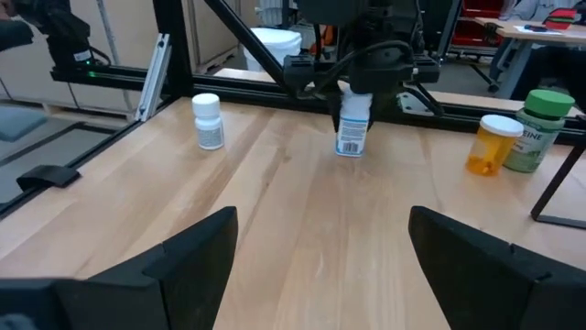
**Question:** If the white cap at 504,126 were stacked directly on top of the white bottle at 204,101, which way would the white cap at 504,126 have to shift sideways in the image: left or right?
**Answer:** left

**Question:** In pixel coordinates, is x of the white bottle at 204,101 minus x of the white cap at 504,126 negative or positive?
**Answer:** negative

